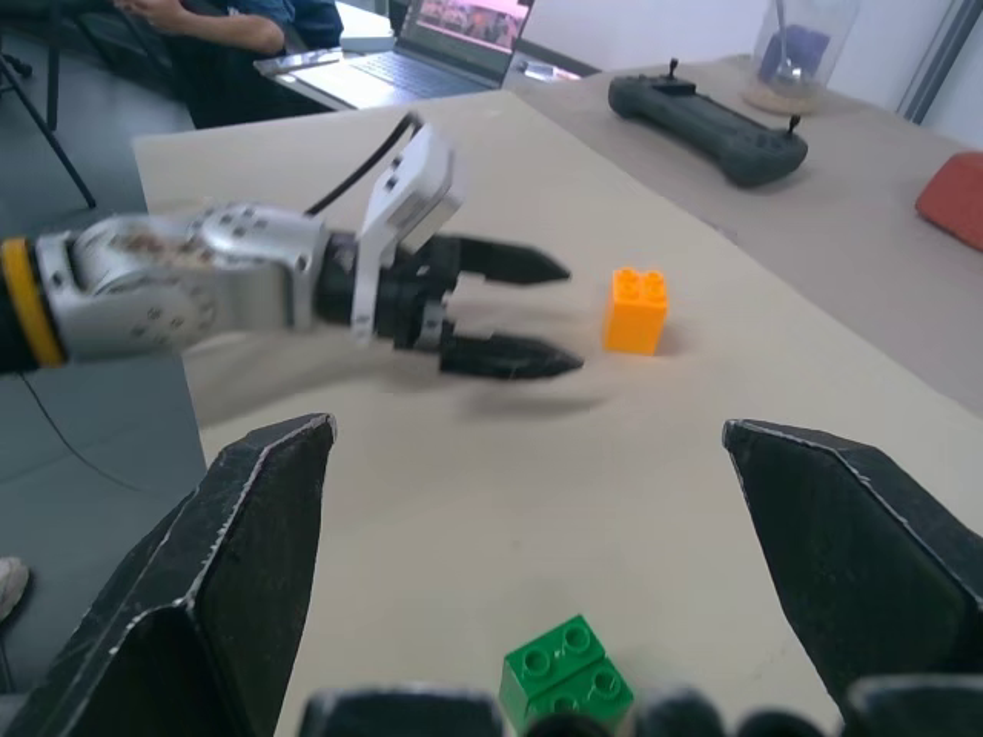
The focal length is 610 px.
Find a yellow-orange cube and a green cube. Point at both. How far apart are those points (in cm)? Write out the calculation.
Yellow-orange cube: pixel (639, 298), depth ≈ 34.6 cm
Green cube: pixel (555, 667), depth ≈ 19.7 cm
Offset across the image ≈ 15.2 cm
Depth offset = 34.6 - 19.7 = 14.9 cm
Distance = √(offset across the image² + depth offset²) = √(15.2² + 14.9²) = 21.3 cm
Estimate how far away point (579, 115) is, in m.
0.652
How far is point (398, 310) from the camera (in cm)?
30.1
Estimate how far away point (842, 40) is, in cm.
66.7
